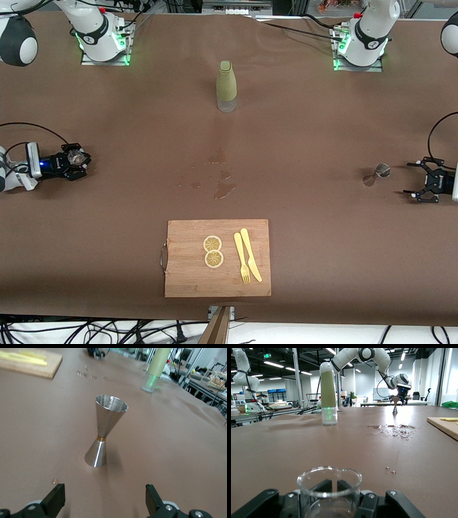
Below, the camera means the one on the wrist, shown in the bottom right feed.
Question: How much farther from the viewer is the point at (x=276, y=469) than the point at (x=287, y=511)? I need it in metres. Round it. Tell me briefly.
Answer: About 0.16 meters.

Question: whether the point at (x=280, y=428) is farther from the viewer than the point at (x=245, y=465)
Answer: yes

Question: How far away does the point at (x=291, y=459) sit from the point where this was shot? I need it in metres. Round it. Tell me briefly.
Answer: Roughly 0.28 meters.

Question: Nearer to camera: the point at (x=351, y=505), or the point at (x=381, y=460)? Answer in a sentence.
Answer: The point at (x=351, y=505) is closer to the camera.

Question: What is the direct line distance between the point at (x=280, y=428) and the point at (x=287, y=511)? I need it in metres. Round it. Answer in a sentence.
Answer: My estimate is 0.58 meters.

